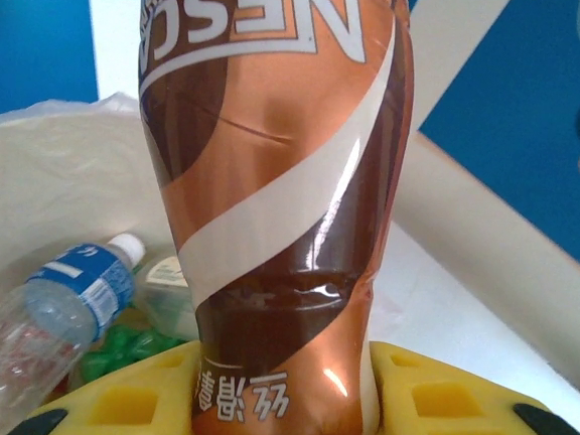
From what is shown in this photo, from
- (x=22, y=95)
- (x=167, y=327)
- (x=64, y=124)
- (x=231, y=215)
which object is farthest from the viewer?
(x=22, y=95)

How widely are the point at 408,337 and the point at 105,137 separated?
482mm

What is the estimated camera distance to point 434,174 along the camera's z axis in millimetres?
678

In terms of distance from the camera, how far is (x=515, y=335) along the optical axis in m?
0.629

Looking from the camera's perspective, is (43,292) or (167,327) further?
(167,327)

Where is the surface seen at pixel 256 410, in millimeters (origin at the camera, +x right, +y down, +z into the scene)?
(-6, 32, 65)

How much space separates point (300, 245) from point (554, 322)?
741 mm

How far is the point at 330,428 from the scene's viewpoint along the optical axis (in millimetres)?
66

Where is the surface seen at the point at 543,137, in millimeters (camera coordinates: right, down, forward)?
(347, -110, 544)

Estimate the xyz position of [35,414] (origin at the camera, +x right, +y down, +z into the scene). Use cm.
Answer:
(-4.1, 3.2, 6.2)

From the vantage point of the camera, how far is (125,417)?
0.235ft

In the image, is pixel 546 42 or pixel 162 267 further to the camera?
pixel 546 42

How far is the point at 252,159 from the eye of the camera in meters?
0.061

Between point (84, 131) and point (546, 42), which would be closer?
point (84, 131)

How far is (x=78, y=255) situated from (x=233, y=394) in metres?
0.261

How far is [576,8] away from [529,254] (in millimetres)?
344

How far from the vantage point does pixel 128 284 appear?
0.302 meters

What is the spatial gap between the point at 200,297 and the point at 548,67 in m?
0.596

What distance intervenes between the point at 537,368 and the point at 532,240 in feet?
0.640

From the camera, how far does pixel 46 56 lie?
39.8cm

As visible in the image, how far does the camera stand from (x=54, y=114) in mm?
237

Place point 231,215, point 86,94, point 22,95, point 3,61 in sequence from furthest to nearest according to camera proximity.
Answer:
point 86,94
point 22,95
point 3,61
point 231,215

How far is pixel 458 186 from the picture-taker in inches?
25.92
